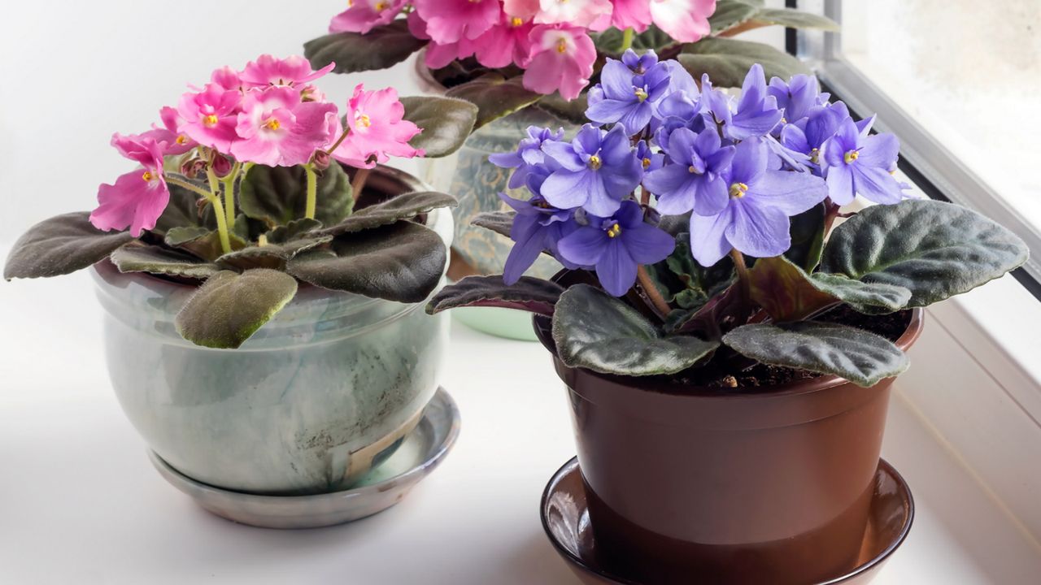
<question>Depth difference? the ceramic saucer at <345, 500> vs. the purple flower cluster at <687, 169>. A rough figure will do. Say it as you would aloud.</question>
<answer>one hundred forty millimetres</answer>
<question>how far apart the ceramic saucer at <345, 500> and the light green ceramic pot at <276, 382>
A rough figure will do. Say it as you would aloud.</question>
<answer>sixty-eight millimetres</answer>
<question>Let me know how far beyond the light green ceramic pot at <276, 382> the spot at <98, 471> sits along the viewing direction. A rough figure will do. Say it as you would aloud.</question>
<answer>one hundred twelve millimetres</answer>
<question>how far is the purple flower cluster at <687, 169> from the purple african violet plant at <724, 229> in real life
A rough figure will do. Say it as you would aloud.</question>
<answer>twenty-five millimetres</answer>
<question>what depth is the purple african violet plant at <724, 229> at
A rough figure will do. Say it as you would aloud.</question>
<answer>five hundred seventy-four millimetres</answer>
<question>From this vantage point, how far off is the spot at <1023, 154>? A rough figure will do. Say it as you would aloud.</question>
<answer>eight hundred sixty-three millimetres</answer>
